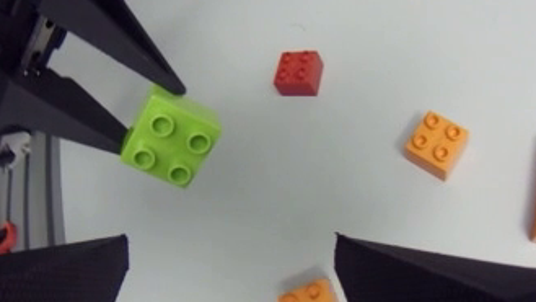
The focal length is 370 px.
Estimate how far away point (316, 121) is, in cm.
27.5
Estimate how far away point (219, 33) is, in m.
0.378
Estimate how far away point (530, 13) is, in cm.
21.5
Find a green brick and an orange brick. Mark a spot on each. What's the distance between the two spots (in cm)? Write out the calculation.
Green brick: pixel (173, 134), depth: about 14.2 cm
Orange brick: pixel (437, 142), depth: about 20.3 cm
Difference across the image: about 14.7 cm
Depth difference = 20.3 - 14.2 = 6.1 cm
Straight-line distance = sqrt(difference across the image^2 + depth difference^2) = sqrt(14.7^2 + 6.1^2) = 15.9 cm
